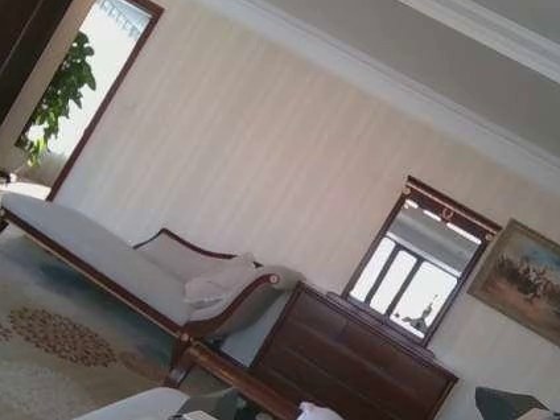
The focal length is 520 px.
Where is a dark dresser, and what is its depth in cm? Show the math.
Pixel: (325, 354)
Edges: (275, 325), (433, 416)
Size in the image = √((433 − 275)² + (416 − 325)²) = 182 px
Physical size ≈ 112.9 cm
Depth = focal length × physical size / size in the image = 520 × 112.9 / 182 = 322.6 cm
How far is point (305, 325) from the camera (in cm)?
329.9
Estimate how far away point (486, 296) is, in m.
3.63
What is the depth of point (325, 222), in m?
3.80
